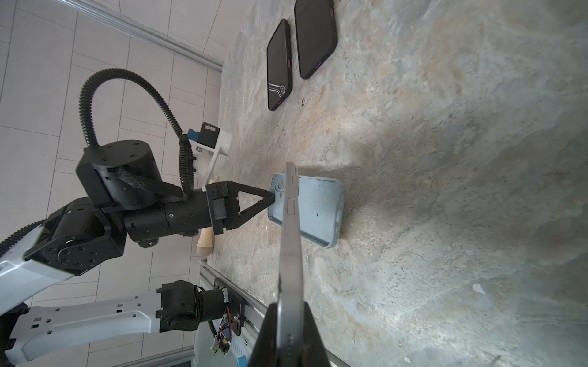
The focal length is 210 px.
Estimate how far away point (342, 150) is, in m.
0.256
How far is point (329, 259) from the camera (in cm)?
25.7
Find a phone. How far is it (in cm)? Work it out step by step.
Location: (278, 46)
Edge pixels: (278, 25), (280, 104)
Span in the image = √((280 - 278)² + (104 - 25)²) = 79 px
True span ≈ 15.7 cm
Depth = focal length × true span / span in the image = 210 × 15.7 / 79 = 41.7 cm
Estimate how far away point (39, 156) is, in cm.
57.1
